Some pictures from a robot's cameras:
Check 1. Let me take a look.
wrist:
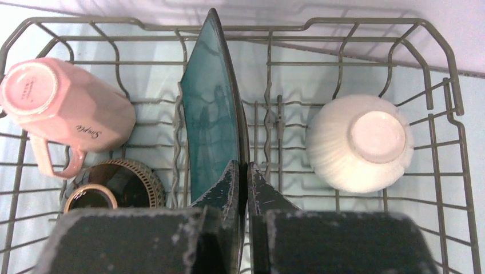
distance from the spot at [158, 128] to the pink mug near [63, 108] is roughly 120 millimetres
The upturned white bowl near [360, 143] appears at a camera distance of 244 millimetres.
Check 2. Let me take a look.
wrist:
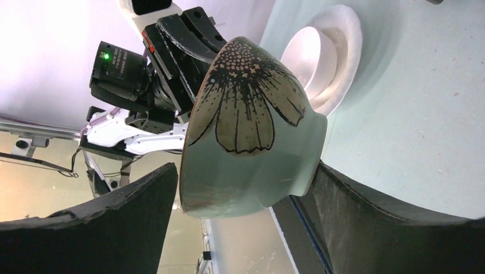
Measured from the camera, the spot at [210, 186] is 112 millimetres away.
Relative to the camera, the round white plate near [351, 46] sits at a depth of 310 millimetres.
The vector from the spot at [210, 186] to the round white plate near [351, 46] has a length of 285 millimetres.
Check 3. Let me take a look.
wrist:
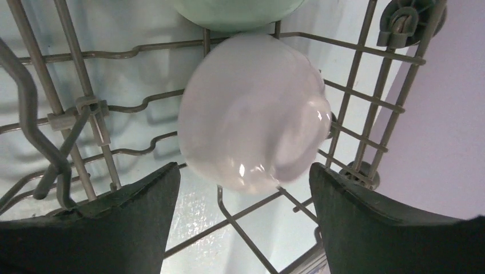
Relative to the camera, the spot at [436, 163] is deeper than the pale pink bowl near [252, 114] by 275 millimetres.
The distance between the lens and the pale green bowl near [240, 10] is 122 millimetres.
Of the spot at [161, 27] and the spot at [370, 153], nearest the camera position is the spot at [161, 27].
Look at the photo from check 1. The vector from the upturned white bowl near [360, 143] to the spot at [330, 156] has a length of 33 millimetres.
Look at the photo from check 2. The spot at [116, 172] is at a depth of 860 millimetres.
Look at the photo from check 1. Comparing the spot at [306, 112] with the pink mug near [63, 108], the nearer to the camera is the pink mug near [63, 108].
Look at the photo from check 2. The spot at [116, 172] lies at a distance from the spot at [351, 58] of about 835 millimetres.
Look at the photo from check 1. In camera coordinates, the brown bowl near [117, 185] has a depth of 254 millimetres.
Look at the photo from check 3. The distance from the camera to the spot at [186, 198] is 217 millimetres.
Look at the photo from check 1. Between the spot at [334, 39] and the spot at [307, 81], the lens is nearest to the spot at [334, 39].
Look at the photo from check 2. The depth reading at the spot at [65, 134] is 756 millimetres.
